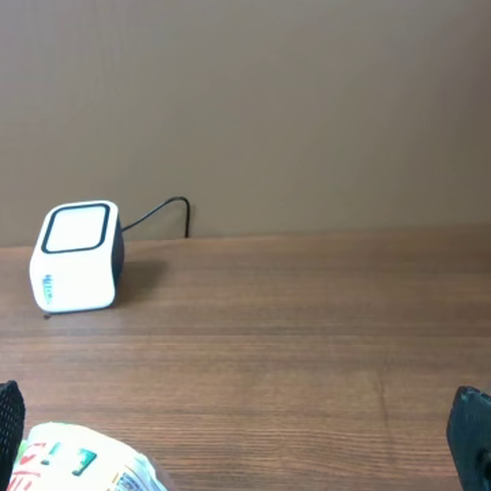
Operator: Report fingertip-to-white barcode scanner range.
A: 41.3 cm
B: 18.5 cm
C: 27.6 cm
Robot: A
